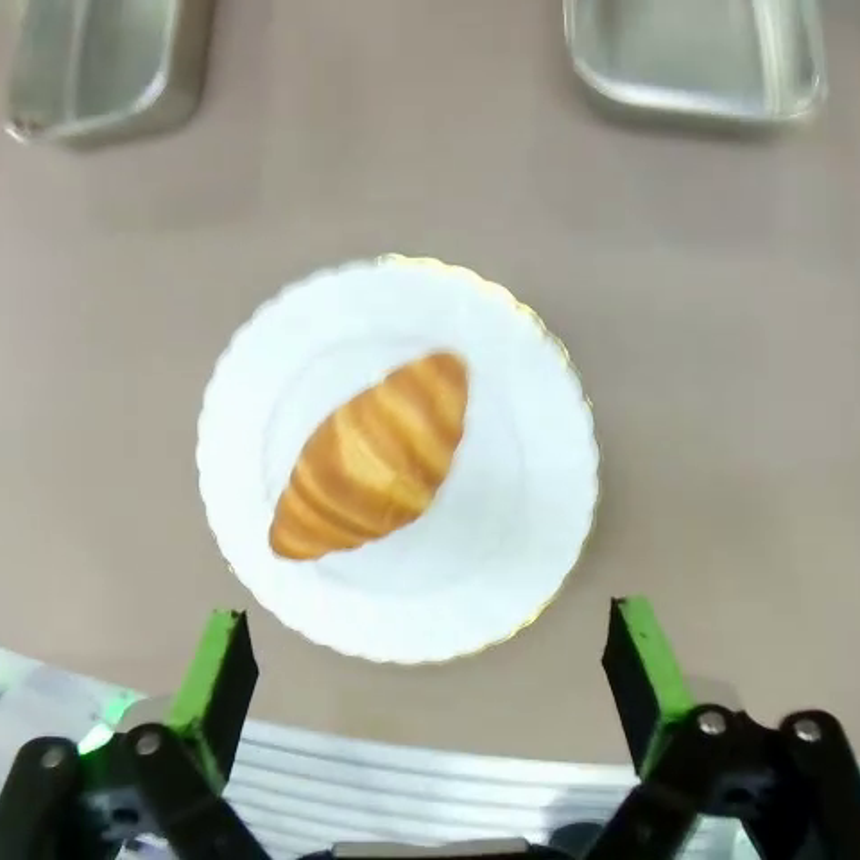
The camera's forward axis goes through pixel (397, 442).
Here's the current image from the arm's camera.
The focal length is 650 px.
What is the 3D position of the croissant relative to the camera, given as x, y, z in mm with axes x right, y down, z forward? [-13, 13, 307]
